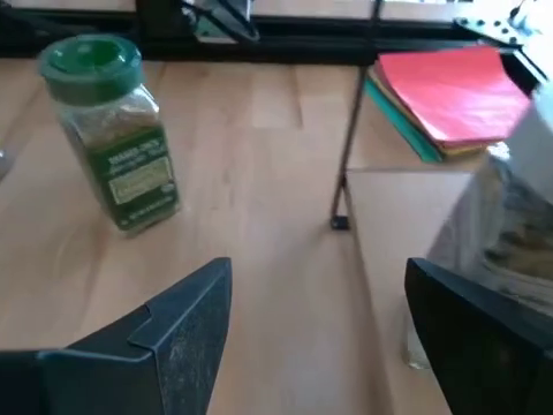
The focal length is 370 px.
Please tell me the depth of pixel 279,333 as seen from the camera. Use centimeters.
19.9 cm

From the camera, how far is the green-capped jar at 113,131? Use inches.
7.2 in

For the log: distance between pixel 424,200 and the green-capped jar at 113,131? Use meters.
0.166 m

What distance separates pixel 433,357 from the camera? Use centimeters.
8.9 cm

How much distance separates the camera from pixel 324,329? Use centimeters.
20.2 cm

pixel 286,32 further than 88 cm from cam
no

